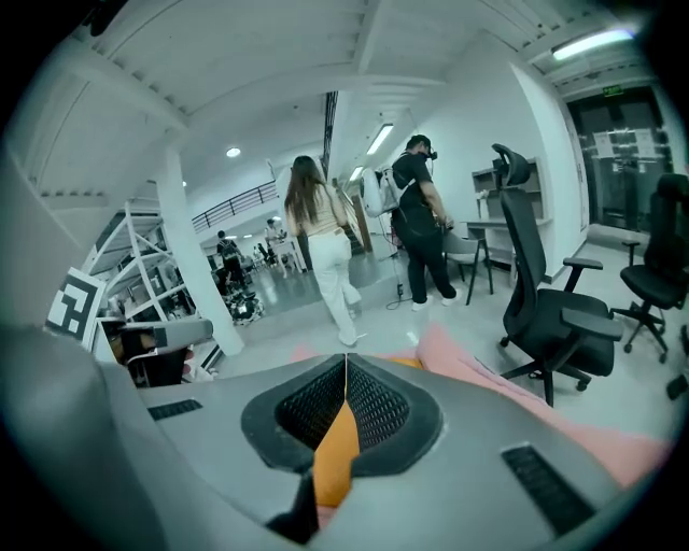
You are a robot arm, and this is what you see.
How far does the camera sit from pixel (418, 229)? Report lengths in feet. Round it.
4 ft
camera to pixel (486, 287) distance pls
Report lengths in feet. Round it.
5 ft
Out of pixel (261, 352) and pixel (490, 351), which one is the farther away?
Pixel (261, 352)
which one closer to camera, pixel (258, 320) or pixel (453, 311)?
Pixel (453, 311)
